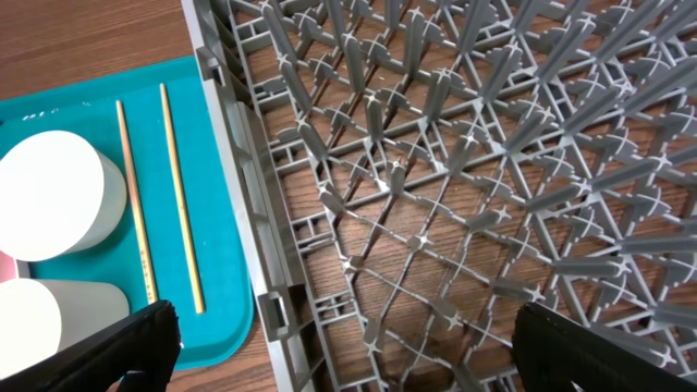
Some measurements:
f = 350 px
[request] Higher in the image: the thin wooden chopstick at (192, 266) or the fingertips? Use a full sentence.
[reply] The thin wooden chopstick at (192, 266) is higher in the image.
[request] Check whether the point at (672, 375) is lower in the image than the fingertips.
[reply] Yes.
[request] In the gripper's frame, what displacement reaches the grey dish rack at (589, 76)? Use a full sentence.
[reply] Using the gripper's own axes, the move from the fingertips to the grey dish rack at (589, 76) is 8.4 inches right, 1.5 inches up and 9.9 inches forward.
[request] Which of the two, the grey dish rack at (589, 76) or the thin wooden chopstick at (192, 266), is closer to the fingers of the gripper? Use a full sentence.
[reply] If you compare the grey dish rack at (589, 76) and the thin wooden chopstick at (192, 266), the one nearest the gripper jaws is the thin wooden chopstick.
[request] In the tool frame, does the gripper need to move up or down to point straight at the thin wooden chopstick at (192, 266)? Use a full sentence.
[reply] To aim directly at the thin wooden chopstick at (192, 266), the end effector must shift, in its own frame, down.
